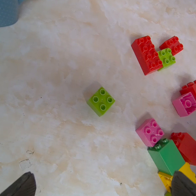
The stray lime brick near column 100, row 101 lies at roughly 22.3 cm from the camera.
Edge to edge, the stray lime brick near column 100, row 101 spans 3.4 cm.
